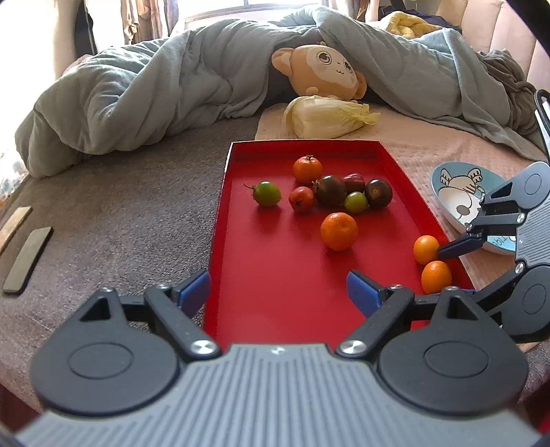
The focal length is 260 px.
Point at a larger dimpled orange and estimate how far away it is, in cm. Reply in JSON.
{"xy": [339, 230], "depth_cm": 24.5}
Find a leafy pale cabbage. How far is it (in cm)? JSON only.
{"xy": [327, 115], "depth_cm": 42.2}
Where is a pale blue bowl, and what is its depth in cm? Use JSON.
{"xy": [447, 186], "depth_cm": 33.5}
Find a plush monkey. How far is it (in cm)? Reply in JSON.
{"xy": [323, 72], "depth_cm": 48.0}
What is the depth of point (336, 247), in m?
0.25
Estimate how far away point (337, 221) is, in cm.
24.8
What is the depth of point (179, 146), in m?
0.48
